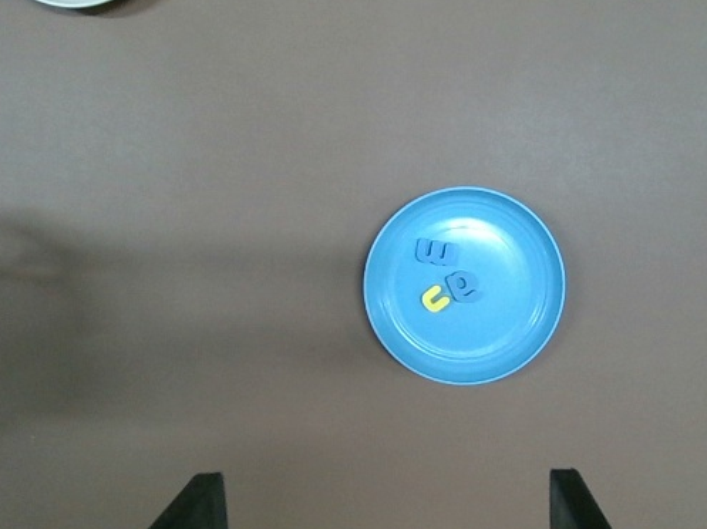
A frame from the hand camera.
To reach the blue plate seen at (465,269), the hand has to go right.
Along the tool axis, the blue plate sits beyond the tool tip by 397 mm.
